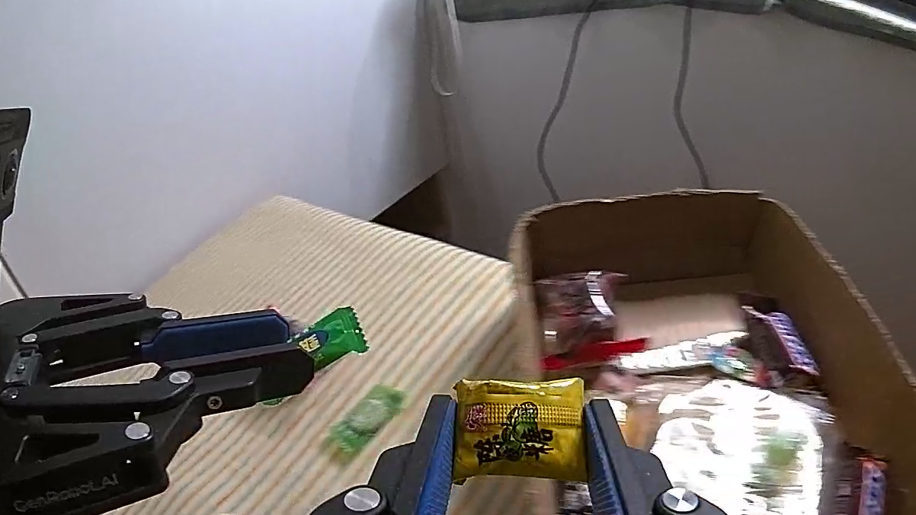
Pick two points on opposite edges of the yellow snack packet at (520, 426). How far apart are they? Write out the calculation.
Actual size ~ 2.2 cm
Edges: (520, 382), (520, 475)
Size in the image = 475 - 382 = 93 px
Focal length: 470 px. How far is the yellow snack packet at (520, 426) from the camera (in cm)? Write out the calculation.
Distance = focal length * actual size / size in the image = 470 * 2.2 / 93 = 11.1 cm
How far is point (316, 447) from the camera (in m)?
0.235
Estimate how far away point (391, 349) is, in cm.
28.6
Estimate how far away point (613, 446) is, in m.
0.093
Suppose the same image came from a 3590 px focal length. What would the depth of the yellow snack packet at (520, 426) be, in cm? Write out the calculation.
Distance = focal length * actual size / size in the image = 3590 * 2.2 / 93 = 84.9 cm
